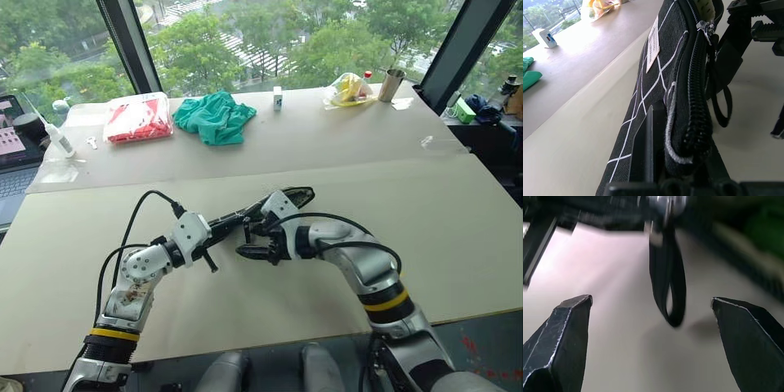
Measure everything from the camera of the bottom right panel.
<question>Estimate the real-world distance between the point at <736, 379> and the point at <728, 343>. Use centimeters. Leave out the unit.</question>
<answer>1.3</answer>
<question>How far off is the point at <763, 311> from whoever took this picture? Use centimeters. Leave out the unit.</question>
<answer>8.0</answer>
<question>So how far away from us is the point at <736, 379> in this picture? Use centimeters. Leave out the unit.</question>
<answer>8.6</answer>
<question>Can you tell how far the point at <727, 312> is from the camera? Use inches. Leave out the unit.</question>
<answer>3.7</answer>
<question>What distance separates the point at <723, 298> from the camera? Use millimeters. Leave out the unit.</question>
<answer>99</answer>
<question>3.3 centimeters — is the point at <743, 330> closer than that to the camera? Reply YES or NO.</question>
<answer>NO.</answer>
